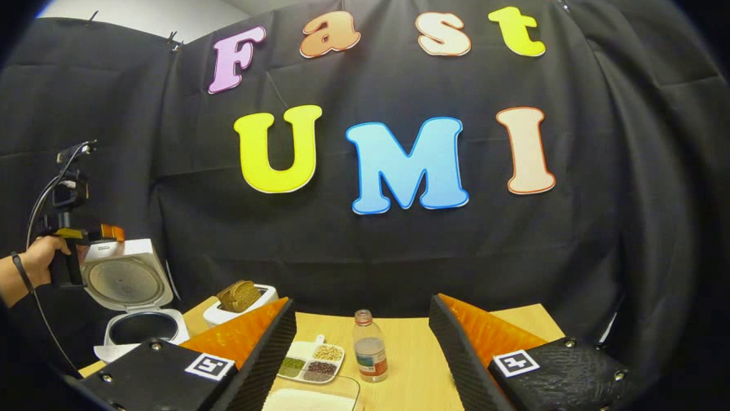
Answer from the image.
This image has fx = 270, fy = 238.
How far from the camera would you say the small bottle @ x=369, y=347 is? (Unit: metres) 0.410
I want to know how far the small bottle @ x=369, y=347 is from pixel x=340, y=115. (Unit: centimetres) 71.0
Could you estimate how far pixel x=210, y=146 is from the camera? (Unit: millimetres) 837
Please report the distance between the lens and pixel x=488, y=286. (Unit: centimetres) 70.8
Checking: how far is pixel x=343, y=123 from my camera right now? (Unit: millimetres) 767
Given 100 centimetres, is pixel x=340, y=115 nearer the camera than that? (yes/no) yes
